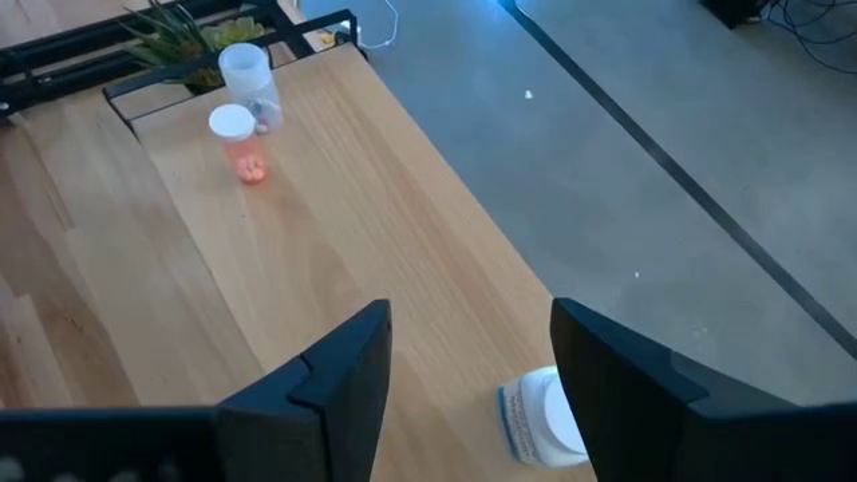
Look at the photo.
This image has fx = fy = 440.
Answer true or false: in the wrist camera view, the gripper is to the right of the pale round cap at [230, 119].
True
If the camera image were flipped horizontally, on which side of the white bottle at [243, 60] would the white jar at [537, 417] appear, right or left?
Left
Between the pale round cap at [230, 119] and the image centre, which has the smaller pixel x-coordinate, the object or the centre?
The object
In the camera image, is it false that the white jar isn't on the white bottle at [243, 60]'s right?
Yes
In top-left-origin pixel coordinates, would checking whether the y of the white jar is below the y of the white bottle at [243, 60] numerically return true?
No
